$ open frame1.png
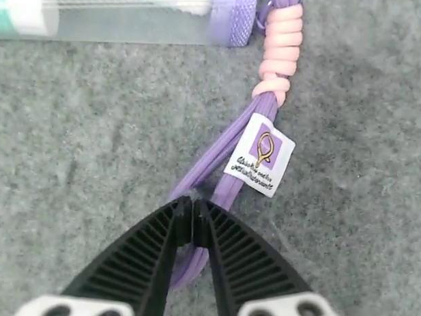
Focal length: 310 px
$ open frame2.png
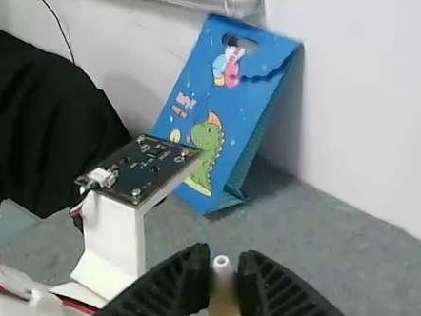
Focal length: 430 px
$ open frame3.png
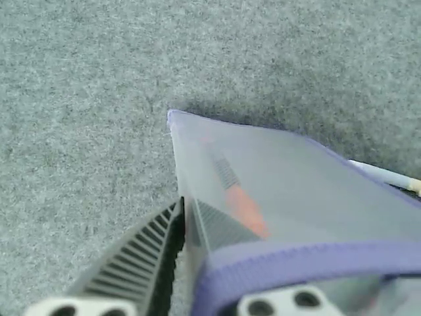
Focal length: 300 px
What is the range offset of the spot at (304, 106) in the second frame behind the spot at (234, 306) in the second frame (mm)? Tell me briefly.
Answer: Just about 478 mm.
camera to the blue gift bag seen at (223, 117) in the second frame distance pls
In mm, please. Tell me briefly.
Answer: 629 mm, roughly.
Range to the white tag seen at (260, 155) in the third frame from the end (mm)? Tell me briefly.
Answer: Looks like 137 mm.
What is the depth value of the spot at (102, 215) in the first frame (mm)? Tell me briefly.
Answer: Estimated at 135 mm.
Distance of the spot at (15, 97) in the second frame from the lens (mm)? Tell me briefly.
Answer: Approximately 967 mm.
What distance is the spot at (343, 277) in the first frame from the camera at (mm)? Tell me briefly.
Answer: Roughly 141 mm from the viewpoint.
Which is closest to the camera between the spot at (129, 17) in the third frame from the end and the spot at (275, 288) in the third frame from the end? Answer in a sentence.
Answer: The spot at (275, 288) in the third frame from the end is the nearer one.
